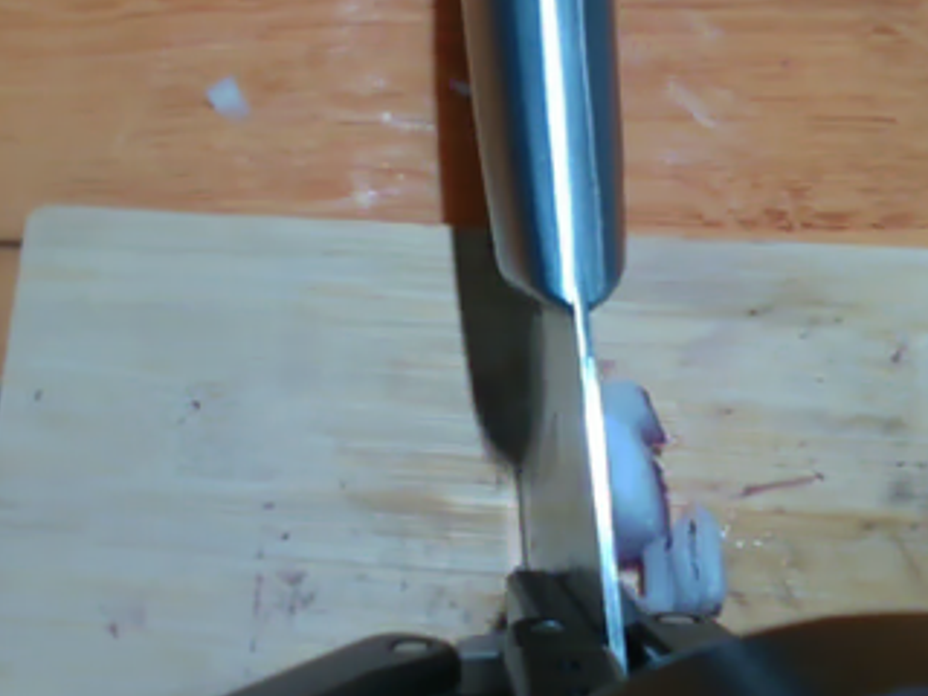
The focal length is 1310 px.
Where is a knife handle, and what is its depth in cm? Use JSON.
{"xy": [532, 187], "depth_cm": 18.4}
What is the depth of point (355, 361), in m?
0.262
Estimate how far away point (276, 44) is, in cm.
30.1
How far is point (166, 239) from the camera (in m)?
0.271
